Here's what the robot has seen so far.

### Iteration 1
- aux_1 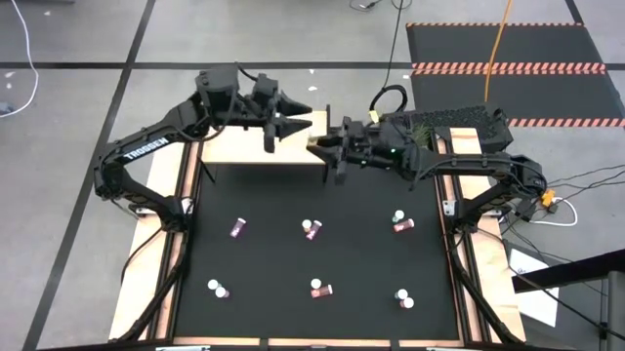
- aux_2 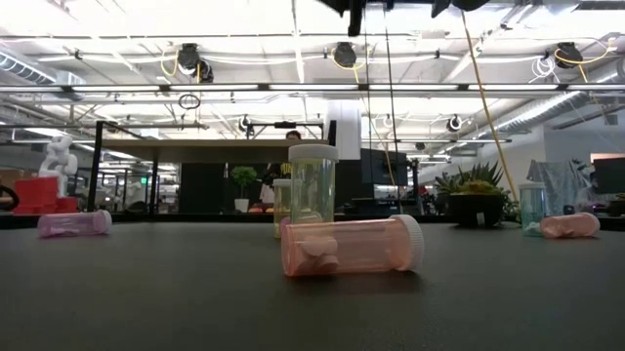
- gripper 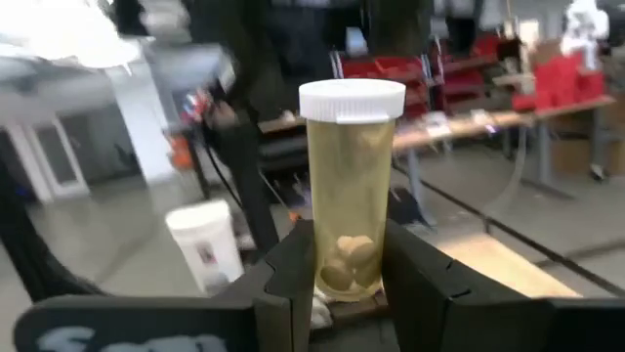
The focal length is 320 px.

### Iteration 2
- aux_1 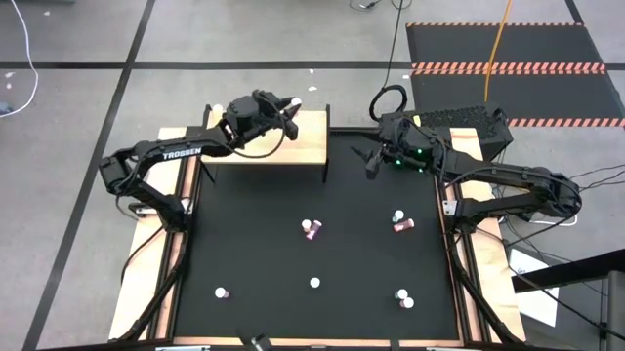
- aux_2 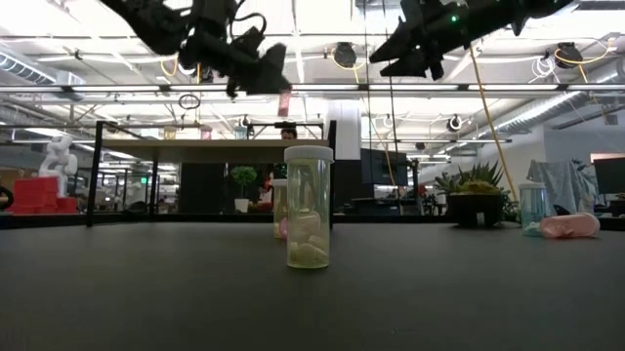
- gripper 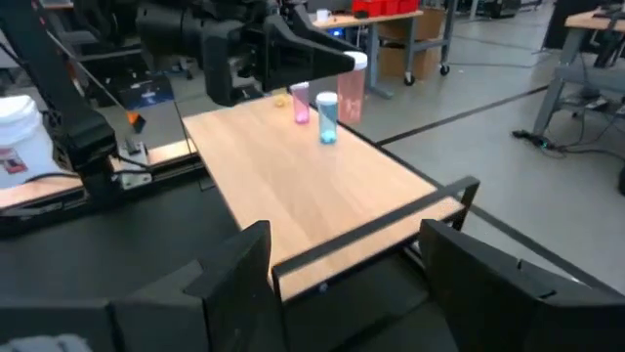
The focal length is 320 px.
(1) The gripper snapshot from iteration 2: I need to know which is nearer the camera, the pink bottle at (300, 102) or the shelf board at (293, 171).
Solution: the shelf board
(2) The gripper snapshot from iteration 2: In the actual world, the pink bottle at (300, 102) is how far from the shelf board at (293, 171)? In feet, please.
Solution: roughly 0.5 feet
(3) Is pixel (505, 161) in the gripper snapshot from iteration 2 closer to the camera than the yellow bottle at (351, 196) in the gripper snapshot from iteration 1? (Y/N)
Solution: N
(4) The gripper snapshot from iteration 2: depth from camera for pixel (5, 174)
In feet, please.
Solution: roughly 6.1 feet
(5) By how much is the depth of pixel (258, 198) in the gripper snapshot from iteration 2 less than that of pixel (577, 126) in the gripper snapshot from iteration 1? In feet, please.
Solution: 8.1 feet
